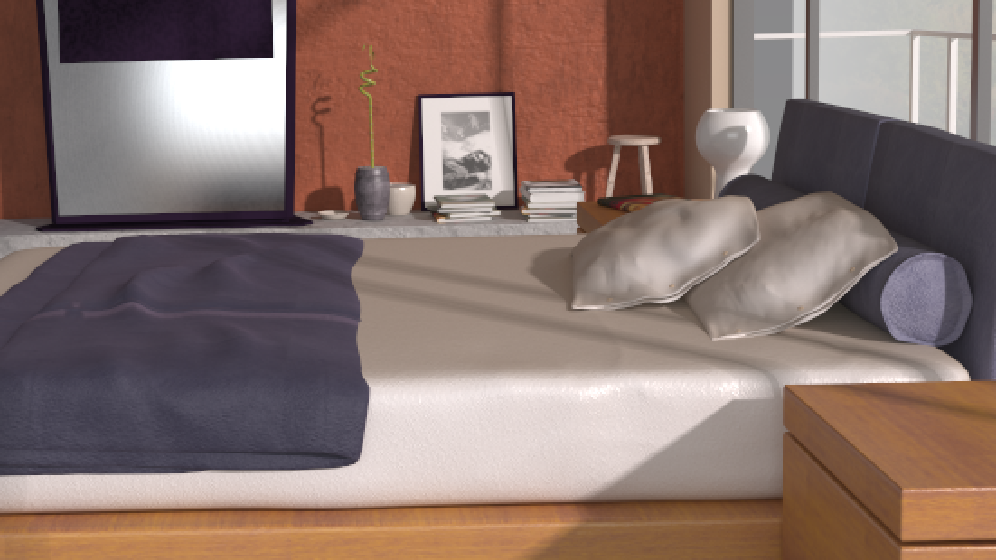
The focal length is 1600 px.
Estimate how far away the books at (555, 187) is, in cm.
730.3
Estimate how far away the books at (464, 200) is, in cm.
733.8
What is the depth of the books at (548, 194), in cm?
730.0
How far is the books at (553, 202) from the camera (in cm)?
730.4
